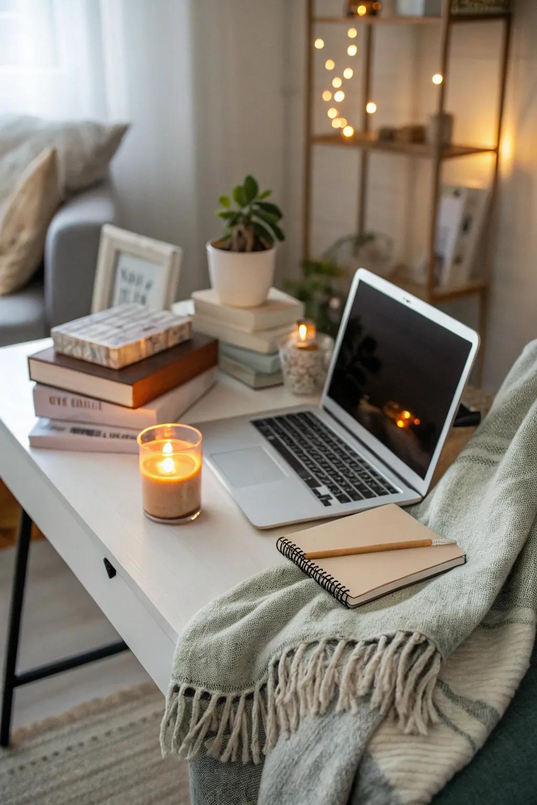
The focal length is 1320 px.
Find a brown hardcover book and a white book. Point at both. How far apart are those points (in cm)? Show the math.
Brown hardcover book: at (128, 377), depth ≈ 176.3 cm
White book: at (121, 413), depth ≈ 174.7 cm
Difference in the image plane ≈ 4.9 cm
Depth difference = 176.3 - 174.7 = 1.6 cm
Distance = sqrt(difference in the image plane^2 + depth difference^2) = sqrt(4.9^2 + 1.6^2) = 5.2 cm
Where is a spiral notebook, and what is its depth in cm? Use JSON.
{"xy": [370, 566], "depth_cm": 144.8}
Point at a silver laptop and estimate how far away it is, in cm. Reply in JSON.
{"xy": [353, 415], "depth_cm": 179.3}
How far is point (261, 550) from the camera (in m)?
1.52
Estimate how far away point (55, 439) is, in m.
1.75
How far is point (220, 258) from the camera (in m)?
1.97
